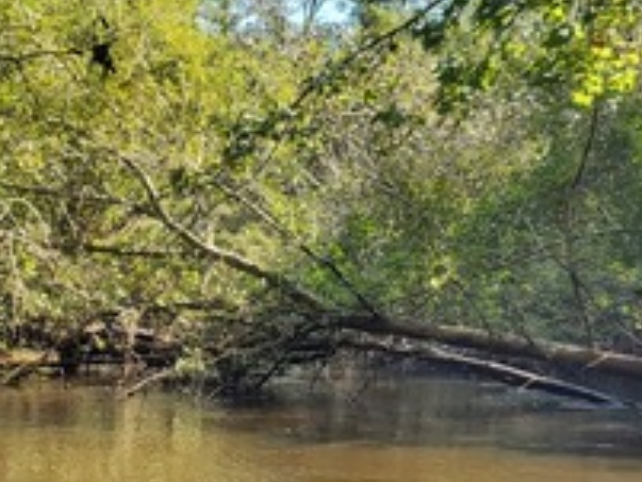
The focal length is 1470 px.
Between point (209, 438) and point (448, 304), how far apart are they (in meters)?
3.70

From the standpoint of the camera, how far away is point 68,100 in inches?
607

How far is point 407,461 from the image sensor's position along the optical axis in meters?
16.4

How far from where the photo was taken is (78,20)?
42.8 feet

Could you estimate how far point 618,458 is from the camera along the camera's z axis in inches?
678

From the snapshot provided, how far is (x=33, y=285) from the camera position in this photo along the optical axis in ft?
48.1

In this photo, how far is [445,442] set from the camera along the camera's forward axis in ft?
60.0

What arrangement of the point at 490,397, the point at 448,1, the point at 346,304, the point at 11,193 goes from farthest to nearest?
the point at 490,397 → the point at 346,304 → the point at 11,193 → the point at 448,1

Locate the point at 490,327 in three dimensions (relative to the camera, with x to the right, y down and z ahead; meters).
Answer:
(2.22, 1.14, 19.45)

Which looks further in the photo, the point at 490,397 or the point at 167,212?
the point at 490,397

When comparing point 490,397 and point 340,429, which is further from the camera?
point 490,397

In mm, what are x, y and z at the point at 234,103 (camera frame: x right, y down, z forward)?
(-1130, -1787, 19282)

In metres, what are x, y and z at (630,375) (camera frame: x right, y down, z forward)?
(3.77, 1.64, 18.08)

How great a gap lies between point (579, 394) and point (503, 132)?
4792 millimetres

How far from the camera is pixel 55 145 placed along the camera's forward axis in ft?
51.1

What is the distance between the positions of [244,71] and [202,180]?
20.7ft

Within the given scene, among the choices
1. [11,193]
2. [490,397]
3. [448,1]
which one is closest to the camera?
[448,1]

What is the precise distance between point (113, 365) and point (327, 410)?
3521 mm

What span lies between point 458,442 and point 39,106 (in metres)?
7.13

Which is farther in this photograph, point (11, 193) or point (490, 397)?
point (490, 397)

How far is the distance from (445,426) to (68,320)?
556 centimetres

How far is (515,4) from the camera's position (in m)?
10.2

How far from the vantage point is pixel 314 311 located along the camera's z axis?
1682 cm
